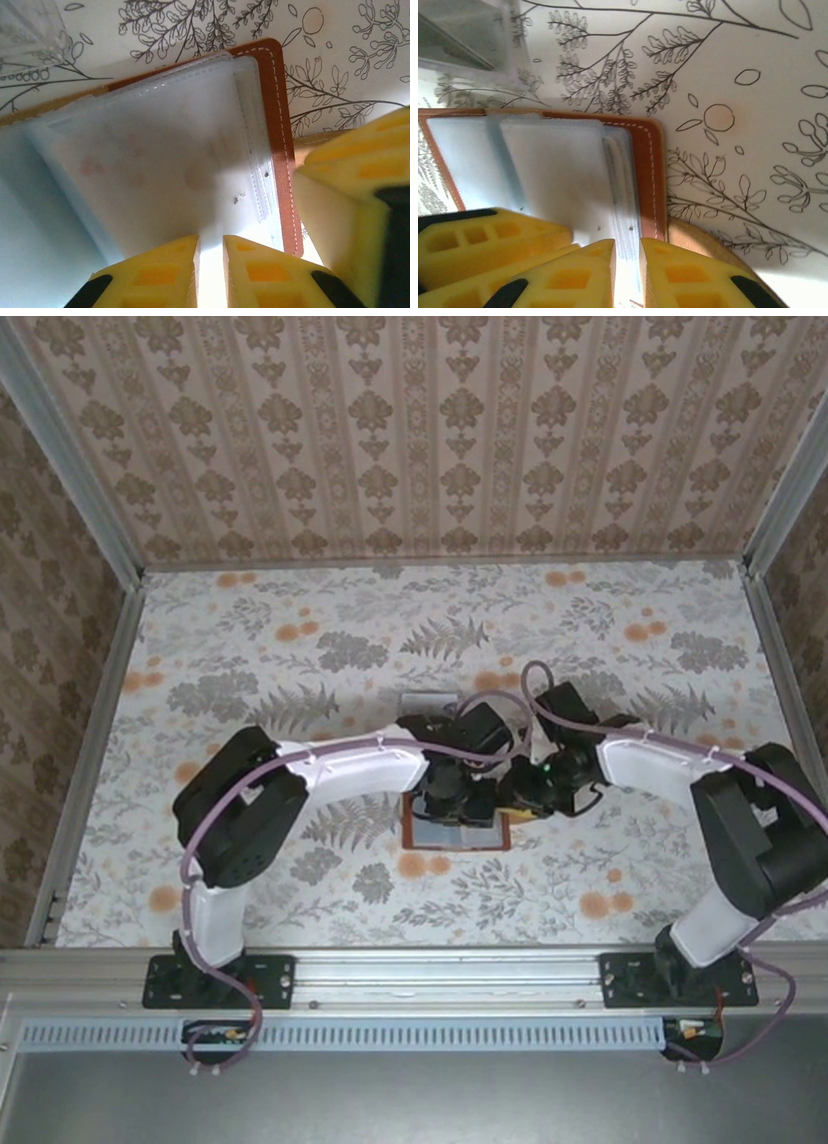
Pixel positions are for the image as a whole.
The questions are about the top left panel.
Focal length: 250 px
Operator: does the gripper need to shift left to line up with the frosted sleeve page at <160, 160>
Yes or no?
Robot: yes
